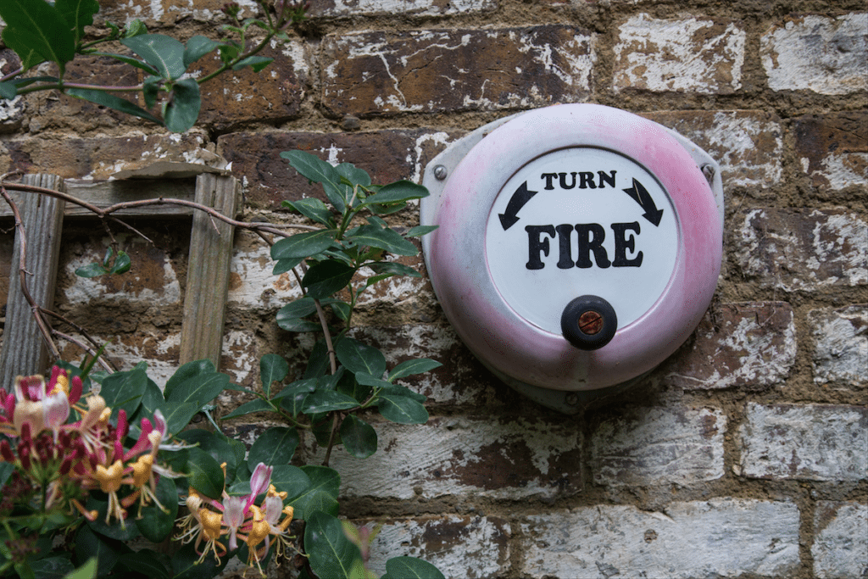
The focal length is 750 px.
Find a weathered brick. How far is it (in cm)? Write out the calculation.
Location: (464, 461)
Opposite edges: (308, 461), (579, 456)
Apparent size = √((579 − 308)² + (461 − 456)²) = 271 px
Real size ≈ 22.0 cm
Distance = focal length × real size ÷ apparent size = 750 × 22.0 ÷ 271 = 60.9 cm
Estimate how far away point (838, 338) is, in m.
0.610
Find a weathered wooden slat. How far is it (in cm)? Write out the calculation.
Location: (209, 270)
Opposite edges: (199, 359), (218, 176)
Apparent size = √((218 − 199)² + (359 − 176)²) = 184 px
Real size ≈ 14.8 cm
Distance = focal length × real size ÷ apparent size = 750 × 14.8 ÷ 184 = 60.3 cm
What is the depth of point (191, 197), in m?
0.613
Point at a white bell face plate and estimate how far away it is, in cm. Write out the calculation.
Location: (581, 236)
Opposite edges: (485, 249), (678, 221)
Apparent size = √((678 − 485)² + (249 − 221)²) = 195 px
Real size ≈ 14.2 cm
Distance = focal length × real size ÷ apparent size = 750 × 14.2 ÷ 195 = 54.6 cm
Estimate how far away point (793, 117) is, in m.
0.623
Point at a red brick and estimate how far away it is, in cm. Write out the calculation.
Location: (455, 69)
Opposite edges: (322, 80), (592, 62)
Apparent size = √((592 − 322)² + (80 − 62)²) = 271 px
Real size ≈ 22.8 cm
Distance = focal length × real size ÷ apparent size = 750 × 22.8 ÷ 271 = 63.1 cm
